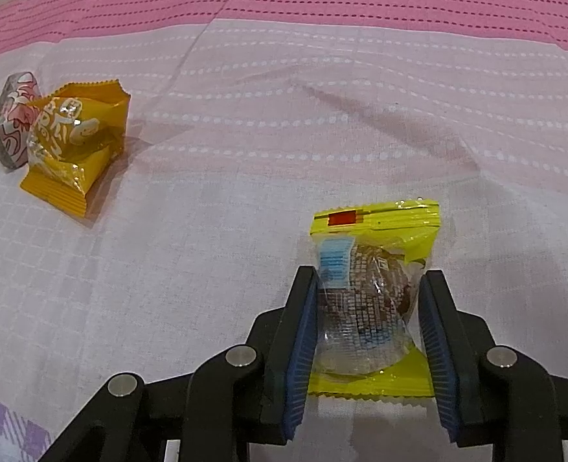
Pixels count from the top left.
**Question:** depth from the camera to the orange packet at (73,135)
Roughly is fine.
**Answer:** I'd say 0.15 meters.

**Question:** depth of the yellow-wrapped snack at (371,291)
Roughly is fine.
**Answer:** I'd say 0.10 meters.

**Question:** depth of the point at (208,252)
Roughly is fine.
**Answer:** I'd say 0.16 meters.

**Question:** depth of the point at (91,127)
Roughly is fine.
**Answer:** I'd say 0.16 meters.

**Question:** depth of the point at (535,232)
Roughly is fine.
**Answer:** I'd say 0.15 meters.

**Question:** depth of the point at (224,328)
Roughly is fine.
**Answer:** I'd say 0.14 meters.

